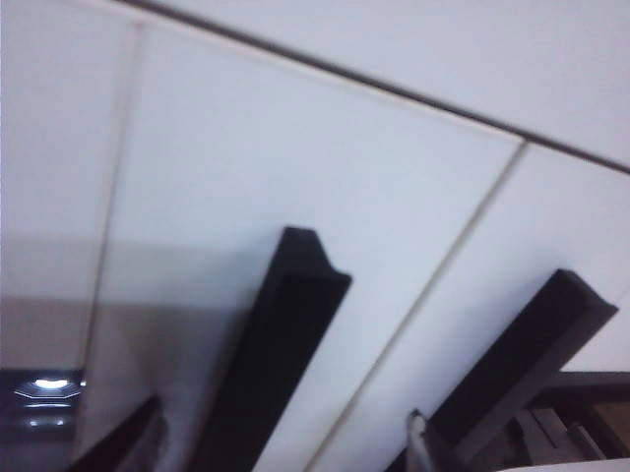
(1) What's the range from the camera to pixel column 569, row 350, in centimeters?
Solution: Depth: 11.0 cm.
(2) Give the depth of pixel column 319, row 52 relative to the camera. Use centimeters.
Solution: Depth: 6.4 cm.
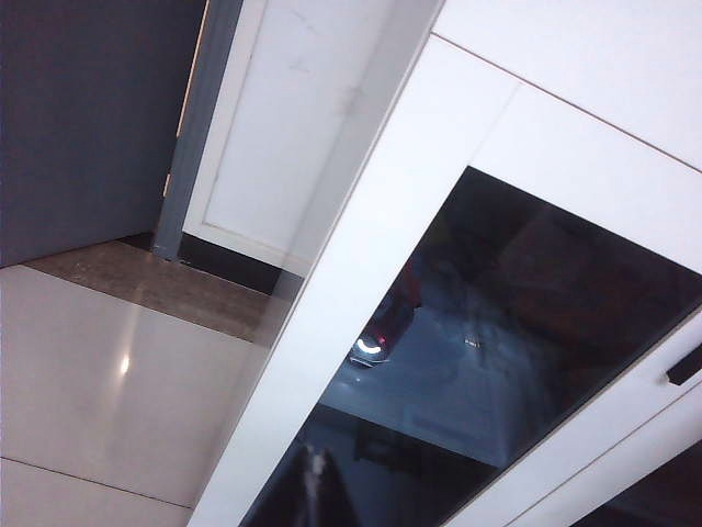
(3) What's the range from the camera to pixel column 92, row 60, in centimeters?
Solution: Depth: 87.0 cm.
(4) Give the depth of pixel column 375, row 258 relative to the camera. Use centimeters.
Solution: Depth: 44.2 cm.
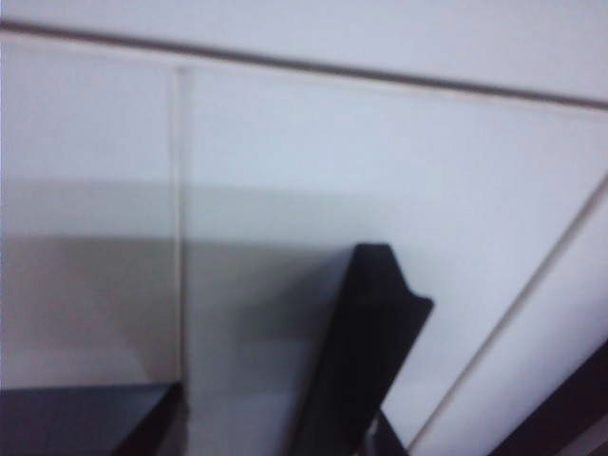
(5) What's the range from the camera to pixel column 67, row 289, in centimeters?
Solution: Depth: 6.9 cm.
(6) Give the depth of pixel column 367, row 140 relative to the camera. Use centimeters.
Solution: Depth: 6.0 cm.
